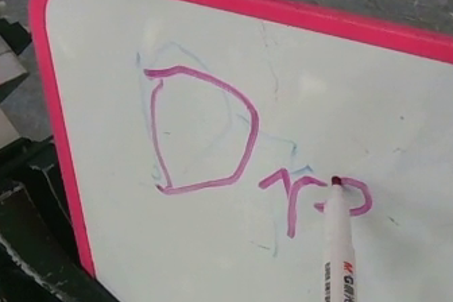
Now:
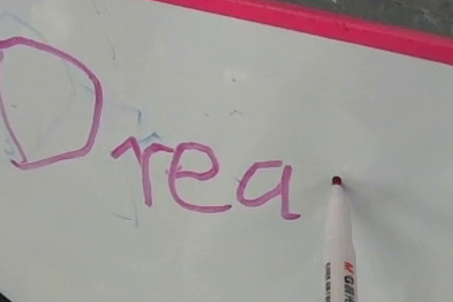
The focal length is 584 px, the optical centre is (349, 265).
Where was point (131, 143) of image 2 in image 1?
[281, 175]
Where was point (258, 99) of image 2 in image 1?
[424, 138]
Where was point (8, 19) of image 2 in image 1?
[173, 49]
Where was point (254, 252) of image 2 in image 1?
[396, 291]
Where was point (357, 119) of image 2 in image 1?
out of view
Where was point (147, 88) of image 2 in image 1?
[306, 121]
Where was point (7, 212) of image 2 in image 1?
[145, 233]
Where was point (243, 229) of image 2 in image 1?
[387, 267]
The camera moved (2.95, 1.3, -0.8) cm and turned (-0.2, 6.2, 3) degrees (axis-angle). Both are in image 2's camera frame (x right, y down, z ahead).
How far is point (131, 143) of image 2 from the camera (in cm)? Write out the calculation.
Same point in image 1: (281, 175)
Lens distortion: small
Corrected for the turn = (281, 175) rotated by (0.2, -6.2, -3) degrees = (211, 177)
Parallax in x = 211 - 131 = 80 px
Pixels from centre = 211 - 349 = -138 px
Depth = (focal length · move right - pixels from centre · move ahead) / parallax = (584 · 2.95 - (-138) · (-0.8)) / 80 = (1722.8 - 110.4) / 80 = 1612.4 / 80 = 20.2 cm
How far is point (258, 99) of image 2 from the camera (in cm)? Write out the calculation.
Same point in image 1: (424, 138)
Lens distortion: small
Corrected for the turn = (424, 138) rotated by (0.2, -6.2, -3) degrees = (354, 135)
Parallax in x = 354 - 258 = 96 px
Pixels from centre = 354 - 349 = 5 px
Depth = (focal length · move right - pixels from centre · move ahead) / parallax = (584 · 2.95 - 5 · (-0.8)) / 96 = (1722.8 - (-4)) / 96 = 1726.8 / 96 = 18.0 cm
